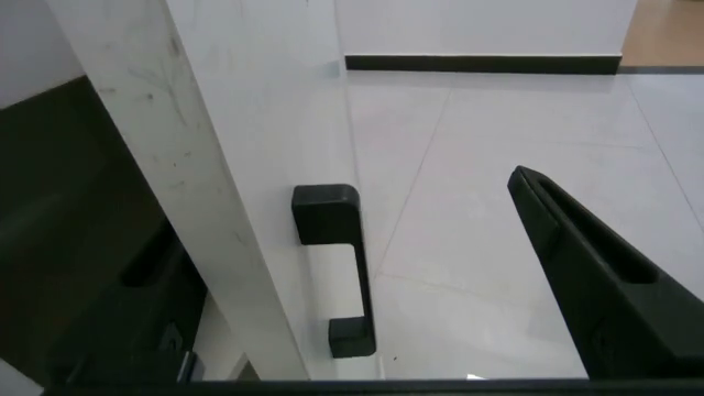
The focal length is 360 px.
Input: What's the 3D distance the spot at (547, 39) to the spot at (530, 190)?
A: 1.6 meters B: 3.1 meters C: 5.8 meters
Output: A: 1.6 meters
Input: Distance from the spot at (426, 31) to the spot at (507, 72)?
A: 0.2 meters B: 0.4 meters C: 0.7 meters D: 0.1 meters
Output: B: 0.4 meters
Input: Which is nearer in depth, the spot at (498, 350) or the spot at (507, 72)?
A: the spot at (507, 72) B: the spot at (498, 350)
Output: B: the spot at (498, 350)
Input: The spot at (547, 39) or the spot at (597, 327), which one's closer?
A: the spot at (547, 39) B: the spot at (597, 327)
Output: B: the spot at (597, 327)
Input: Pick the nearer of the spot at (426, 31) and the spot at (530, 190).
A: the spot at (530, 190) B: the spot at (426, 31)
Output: A: the spot at (530, 190)
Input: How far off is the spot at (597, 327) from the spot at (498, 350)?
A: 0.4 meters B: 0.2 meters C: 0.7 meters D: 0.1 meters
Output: C: 0.7 meters
